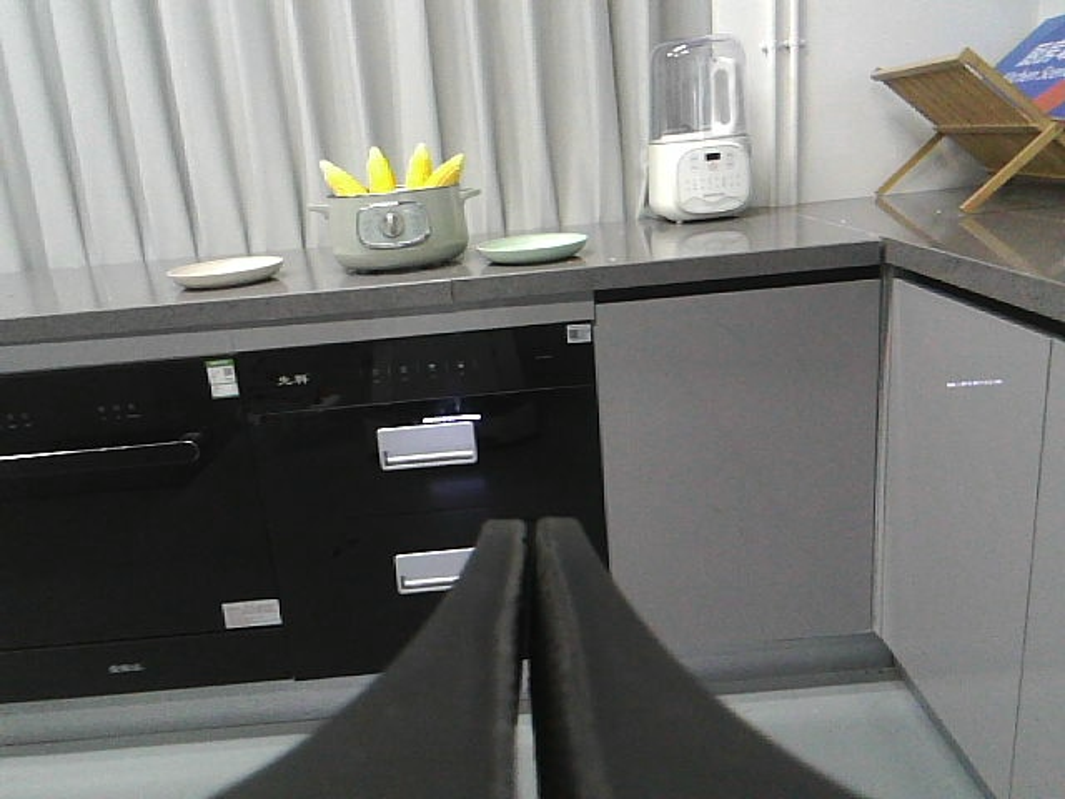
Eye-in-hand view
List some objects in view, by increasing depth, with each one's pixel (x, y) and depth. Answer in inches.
- black oven: [135, 555]; 56.2 in
- gray cooking pot: [400, 228]; 56.6 in
- wooden rack: [965, 100]; 59.9 in
- yellow corn: [340, 182]; 60.5 in

